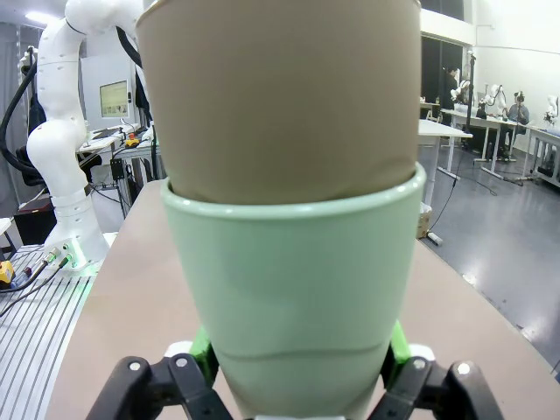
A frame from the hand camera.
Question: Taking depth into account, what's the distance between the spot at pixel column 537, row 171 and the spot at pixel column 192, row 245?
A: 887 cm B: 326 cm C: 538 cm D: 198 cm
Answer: C

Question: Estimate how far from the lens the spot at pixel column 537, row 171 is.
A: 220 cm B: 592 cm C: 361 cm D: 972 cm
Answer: C

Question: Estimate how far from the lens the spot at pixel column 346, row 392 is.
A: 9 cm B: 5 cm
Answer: A

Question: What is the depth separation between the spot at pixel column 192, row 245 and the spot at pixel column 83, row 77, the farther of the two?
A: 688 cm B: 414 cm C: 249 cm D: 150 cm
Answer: B

